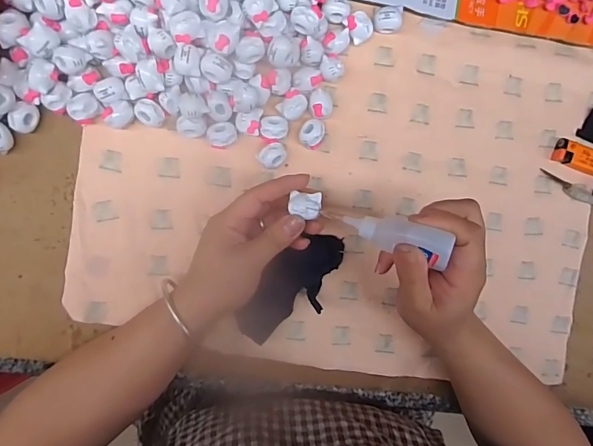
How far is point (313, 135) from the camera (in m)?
0.351
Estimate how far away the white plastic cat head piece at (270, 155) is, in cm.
35.3
